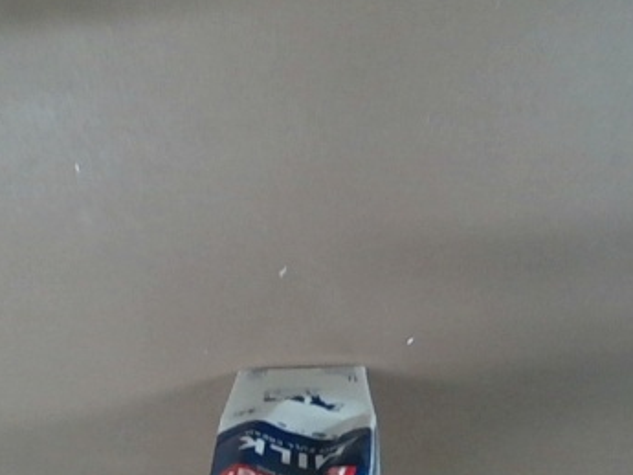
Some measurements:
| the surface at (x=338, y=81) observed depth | 0.405m |
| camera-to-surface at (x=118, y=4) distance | 0.398m |
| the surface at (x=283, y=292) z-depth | 0.412m |
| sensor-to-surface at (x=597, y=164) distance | 0.413m |
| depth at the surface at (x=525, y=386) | 0.421m |
